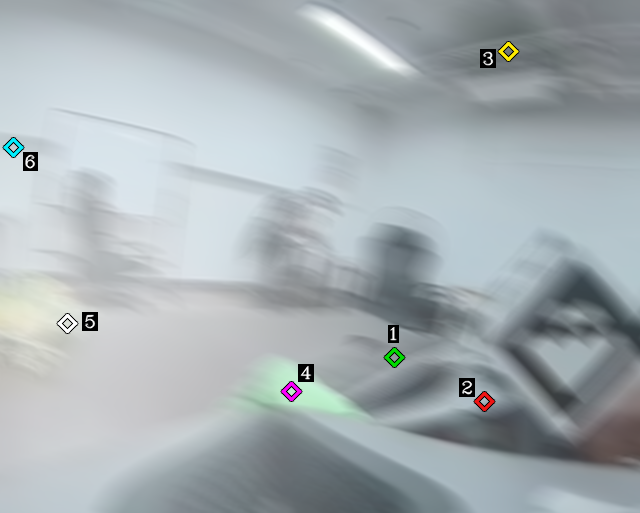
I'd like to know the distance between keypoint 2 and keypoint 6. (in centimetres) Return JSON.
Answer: {"result_cm": 364.0}
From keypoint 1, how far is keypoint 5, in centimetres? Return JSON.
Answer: {"result_cm": 52.2}
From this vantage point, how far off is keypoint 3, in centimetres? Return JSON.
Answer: {"result_cm": 235.4}
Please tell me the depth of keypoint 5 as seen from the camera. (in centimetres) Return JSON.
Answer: {"result_cm": 37.5}
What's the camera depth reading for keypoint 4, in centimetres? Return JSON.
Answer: {"result_cm": 20.2}
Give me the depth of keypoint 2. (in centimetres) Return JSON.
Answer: {"result_cm": 13.9}
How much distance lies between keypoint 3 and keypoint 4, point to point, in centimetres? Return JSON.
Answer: {"result_cm": 345.3}
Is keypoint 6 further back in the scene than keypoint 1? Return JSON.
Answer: {"result": true}
